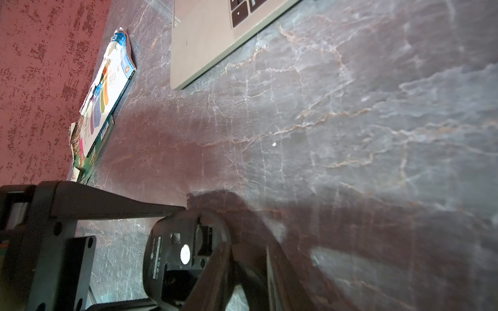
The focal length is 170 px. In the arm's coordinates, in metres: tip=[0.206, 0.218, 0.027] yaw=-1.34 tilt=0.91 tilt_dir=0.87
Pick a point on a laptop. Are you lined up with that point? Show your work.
Laptop: pixel (213, 25)
Where the gripper would land, going straight down: (266, 244)
Offset right in the image ≈ -0.048 m
Offset up in the image ≈ 0.177 m
Image right, in the arm's axes = (cos(yaw), sin(yaw)) = (cos(-1.34), sin(-1.34)) = (0.229, -0.973)
Image up, in the arm's axes = (-sin(yaw), cos(yaw)) = (0.973, 0.229)
Move = offset right × image right + offset up × image up = -0.048 × (0.229, -0.973) + 0.177 × (0.973, 0.229) = (0.161, 0.087) m
Target = tip + move = (0.206, 0.218) + (0.161, 0.087) = (0.367, 0.305) m
Length of the move = √(0.161² + 0.087²) = 0.183 m
Lined up (within 0.02 m)? 0.183 ≥ 0.02, so no
